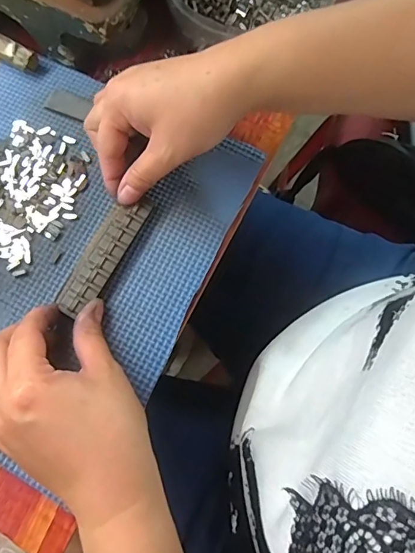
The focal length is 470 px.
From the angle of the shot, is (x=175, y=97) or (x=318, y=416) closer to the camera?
(x=175, y=97)

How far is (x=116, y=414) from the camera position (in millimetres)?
248

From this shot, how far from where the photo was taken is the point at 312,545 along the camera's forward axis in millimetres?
219

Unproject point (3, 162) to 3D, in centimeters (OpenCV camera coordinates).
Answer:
(-15.3, -8.6, 32.7)

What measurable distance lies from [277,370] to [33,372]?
210 millimetres

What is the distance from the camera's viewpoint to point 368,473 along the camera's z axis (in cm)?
21.2

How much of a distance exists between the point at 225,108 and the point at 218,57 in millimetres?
29

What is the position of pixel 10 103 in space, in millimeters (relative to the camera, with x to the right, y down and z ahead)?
(-158, -140, 349)

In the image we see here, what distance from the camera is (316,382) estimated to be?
0.342 m

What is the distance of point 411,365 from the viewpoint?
0.741ft

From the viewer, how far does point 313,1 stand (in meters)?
0.375

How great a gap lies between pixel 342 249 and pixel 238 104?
239mm

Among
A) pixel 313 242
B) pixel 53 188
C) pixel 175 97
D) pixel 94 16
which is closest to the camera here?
pixel 175 97

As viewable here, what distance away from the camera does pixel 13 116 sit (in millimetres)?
345

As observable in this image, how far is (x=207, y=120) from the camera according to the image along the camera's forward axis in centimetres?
26.5

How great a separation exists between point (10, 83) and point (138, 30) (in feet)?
0.370

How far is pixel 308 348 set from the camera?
39.6 centimetres

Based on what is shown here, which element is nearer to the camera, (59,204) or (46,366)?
(46,366)

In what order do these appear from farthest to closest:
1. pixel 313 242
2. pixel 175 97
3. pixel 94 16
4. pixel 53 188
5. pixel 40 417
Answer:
1. pixel 313 242
2. pixel 53 188
3. pixel 94 16
4. pixel 175 97
5. pixel 40 417

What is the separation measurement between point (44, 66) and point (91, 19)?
84 millimetres

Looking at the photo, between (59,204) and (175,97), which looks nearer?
(175,97)

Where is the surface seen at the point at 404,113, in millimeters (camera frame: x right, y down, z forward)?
(125, -106, 313)

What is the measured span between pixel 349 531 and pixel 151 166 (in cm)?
21.0
